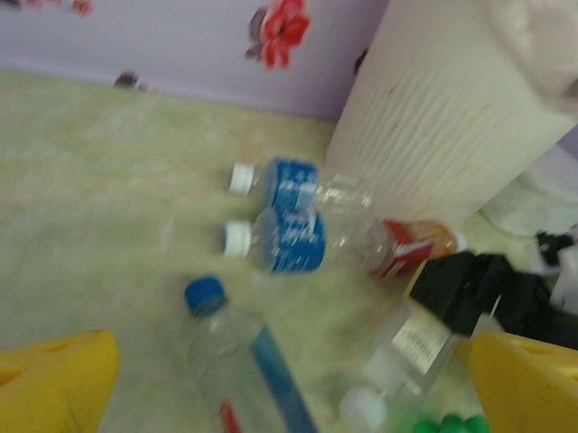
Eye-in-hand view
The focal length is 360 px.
1. Compute the norm of the vector from the point at column 339, row 413 to the point at column 397, row 45. I need it in m. Format: JSON
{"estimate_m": 0.339}
2. The point at column 397, row 45 is how far from the camera? I need it in m. Format: JSON
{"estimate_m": 0.348}
3. Tell me the distance between the blue-capped bottle at column 219, row 338 and the point at column 296, row 144. I need it in m. Format: JSON
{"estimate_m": 0.343}
4. From the camera, how far is the blue-capped bottle at column 219, row 338? I need it in m. Format: JSON
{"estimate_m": 0.244}
